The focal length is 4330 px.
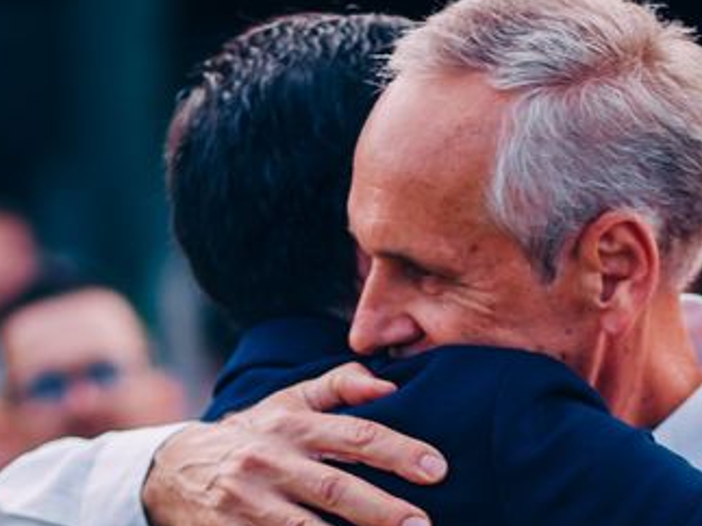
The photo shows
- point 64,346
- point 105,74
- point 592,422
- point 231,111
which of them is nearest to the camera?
point 592,422

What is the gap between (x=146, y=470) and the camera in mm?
4288

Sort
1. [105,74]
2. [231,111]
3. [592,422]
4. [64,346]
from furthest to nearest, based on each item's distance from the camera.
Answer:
[105,74] → [64,346] → [231,111] → [592,422]

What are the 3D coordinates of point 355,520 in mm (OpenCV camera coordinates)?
(4, 228, 3827)

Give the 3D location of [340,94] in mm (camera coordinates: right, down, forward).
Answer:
(-11, -173, 4448)

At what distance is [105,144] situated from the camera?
44.2 ft

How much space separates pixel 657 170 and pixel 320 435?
39cm

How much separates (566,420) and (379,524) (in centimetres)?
20

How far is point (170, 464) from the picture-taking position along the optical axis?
4239 mm

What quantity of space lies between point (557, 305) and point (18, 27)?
1734 centimetres

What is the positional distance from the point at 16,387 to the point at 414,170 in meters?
4.55

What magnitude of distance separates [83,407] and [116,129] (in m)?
5.46

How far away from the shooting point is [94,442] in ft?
15.2

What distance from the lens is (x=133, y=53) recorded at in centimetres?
1374

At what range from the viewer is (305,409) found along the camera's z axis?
4022 millimetres

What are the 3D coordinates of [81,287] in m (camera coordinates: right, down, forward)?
(-0.53, 0.05, 8.60)

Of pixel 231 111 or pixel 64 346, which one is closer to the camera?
pixel 231 111

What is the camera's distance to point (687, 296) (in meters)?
4.65

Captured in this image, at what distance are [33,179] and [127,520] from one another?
16903mm

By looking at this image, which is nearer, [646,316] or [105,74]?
[646,316]

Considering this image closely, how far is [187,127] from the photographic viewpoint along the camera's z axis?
461cm

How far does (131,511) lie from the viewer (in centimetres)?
423
